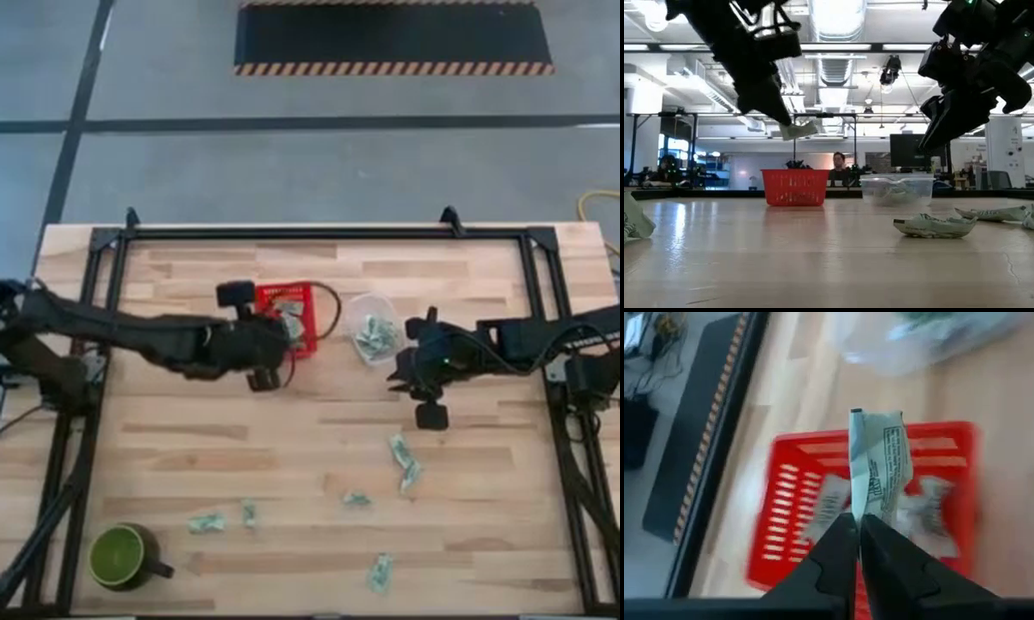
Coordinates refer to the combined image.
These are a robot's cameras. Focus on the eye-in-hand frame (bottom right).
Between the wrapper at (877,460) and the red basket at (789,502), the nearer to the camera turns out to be the wrapper.
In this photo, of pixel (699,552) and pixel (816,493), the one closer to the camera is pixel (816,493).
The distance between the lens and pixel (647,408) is 223.6 centimetres.
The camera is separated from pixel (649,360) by 263.9 centimetres.
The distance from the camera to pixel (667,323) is 254.2 centimetres.
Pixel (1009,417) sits 21.7 centimetres from the camera.
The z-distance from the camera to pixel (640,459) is 218.4 centimetres.
